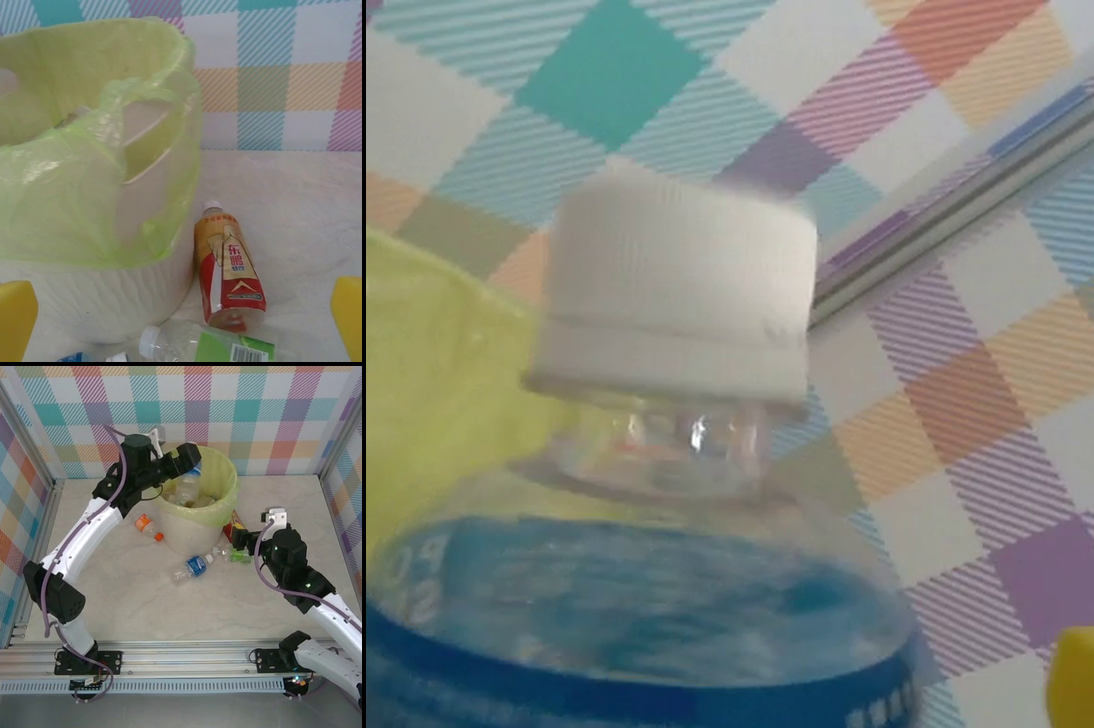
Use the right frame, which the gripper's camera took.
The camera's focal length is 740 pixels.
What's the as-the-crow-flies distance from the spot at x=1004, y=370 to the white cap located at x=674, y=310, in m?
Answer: 0.66 m
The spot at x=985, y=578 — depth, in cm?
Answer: 67 cm
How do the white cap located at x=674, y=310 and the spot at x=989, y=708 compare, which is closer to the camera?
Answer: the white cap located at x=674, y=310
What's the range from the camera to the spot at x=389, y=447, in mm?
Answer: 289 mm
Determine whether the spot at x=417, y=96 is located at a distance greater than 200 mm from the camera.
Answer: yes
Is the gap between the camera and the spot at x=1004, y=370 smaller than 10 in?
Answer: no
